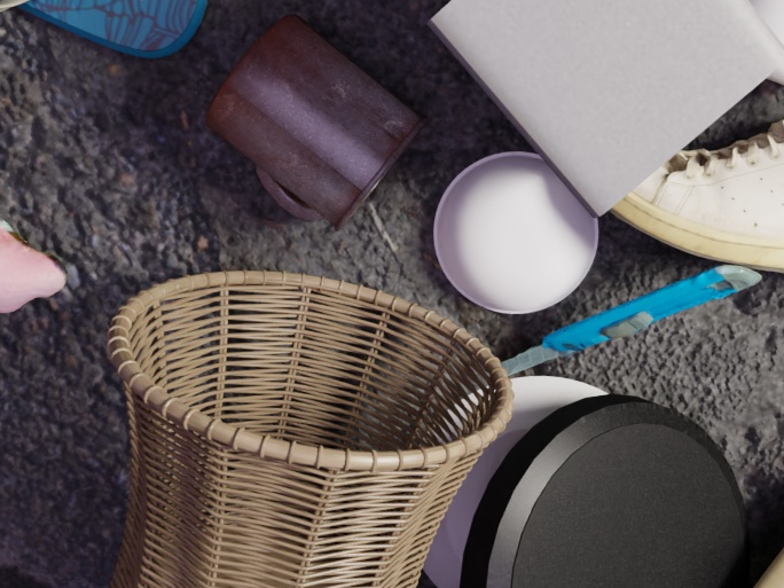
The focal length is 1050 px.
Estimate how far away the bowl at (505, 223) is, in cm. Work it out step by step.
Endpoints: (433, 233), (599, 233)
Physical size ≈ 10.8 cm
Size in pixels = 599 − 433 = 166 px
Depth = focal length × physical size ÷ size in pixels = 1050 × 10.8 ÷ 166 = 68.3 cm
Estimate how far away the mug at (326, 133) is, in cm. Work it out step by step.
Endpoints: (234, 65), (377, 183)
Physical size ≈ 11.5 cm
Size in pixels = √((377 − 234)² + (183 − 65)²) = 185 px
Depth = focal length × physical size ÷ size in pixels = 1050 × 11.5 ÷ 185 = 65.3 cm
